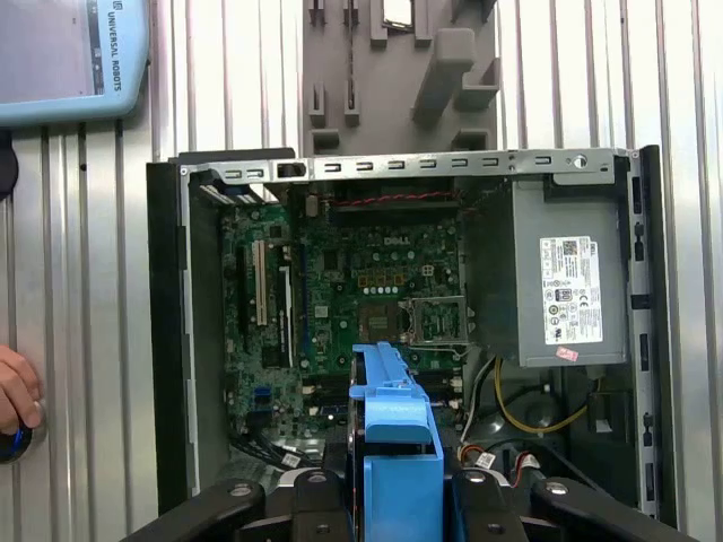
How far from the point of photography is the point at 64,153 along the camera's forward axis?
19.01 inches

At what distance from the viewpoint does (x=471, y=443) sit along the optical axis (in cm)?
45.5

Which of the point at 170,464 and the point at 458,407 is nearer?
the point at 170,464

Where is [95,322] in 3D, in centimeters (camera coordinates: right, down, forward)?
(-28.3, 5.0, 47.9)

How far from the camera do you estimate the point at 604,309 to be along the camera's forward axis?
1.062ft

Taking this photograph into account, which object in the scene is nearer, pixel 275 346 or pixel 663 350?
pixel 663 350

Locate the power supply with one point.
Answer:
(565, 282)

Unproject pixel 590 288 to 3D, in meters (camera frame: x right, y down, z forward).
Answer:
(0.168, 0.009, 0.324)

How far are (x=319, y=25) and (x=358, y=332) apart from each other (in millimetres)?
331

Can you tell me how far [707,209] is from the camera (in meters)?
0.490

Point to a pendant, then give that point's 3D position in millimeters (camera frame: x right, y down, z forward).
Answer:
(69,58), at (-296, -223, 453)

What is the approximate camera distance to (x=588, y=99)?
0.490 metres

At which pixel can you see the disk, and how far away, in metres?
(395, 434), 0.123 metres

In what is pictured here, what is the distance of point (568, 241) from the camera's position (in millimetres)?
325

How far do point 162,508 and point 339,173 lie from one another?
0.851ft

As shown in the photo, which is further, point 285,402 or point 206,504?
point 285,402

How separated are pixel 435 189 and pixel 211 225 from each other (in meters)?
0.227

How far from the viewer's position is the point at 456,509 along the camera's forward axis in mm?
105

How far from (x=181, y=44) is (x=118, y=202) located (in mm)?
186

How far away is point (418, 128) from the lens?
0.479 meters
